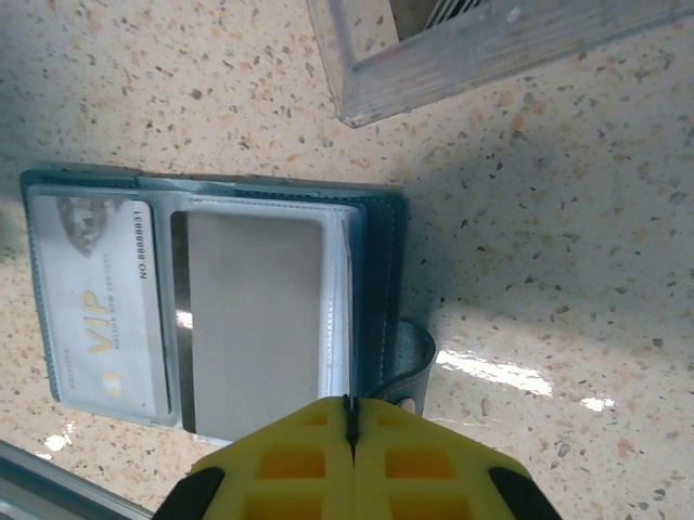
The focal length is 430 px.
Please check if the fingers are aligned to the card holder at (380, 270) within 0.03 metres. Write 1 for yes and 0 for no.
1
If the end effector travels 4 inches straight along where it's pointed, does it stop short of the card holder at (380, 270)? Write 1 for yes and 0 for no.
0
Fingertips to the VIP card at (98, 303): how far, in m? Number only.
0.122
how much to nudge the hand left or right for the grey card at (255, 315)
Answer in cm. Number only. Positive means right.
-3.3
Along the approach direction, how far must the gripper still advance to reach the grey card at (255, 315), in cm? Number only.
5.3
